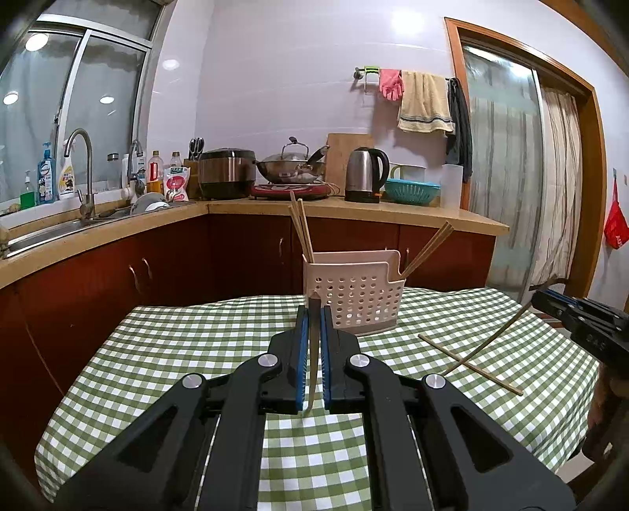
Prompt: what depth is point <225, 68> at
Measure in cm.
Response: Around 123.6 cm

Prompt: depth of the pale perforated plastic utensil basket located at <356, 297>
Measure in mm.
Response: Around 403 mm

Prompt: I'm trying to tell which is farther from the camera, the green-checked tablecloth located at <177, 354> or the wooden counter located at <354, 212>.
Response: The wooden counter

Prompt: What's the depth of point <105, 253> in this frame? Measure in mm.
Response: Around 451 mm

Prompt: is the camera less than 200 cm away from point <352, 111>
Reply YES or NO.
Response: YES

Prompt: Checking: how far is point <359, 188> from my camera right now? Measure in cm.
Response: Around 94.3 cm

